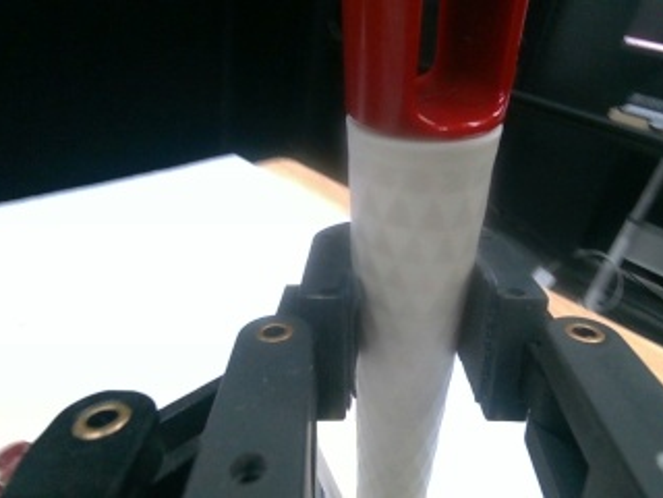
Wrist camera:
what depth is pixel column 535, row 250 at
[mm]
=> 1805 millimeters
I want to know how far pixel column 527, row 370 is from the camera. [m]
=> 0.077 meters
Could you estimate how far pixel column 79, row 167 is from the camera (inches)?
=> 45.1 inches
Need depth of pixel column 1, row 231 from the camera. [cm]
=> 42.9 centimeters
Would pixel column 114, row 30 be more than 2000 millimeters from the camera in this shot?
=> nope
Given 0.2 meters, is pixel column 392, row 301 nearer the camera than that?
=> yep
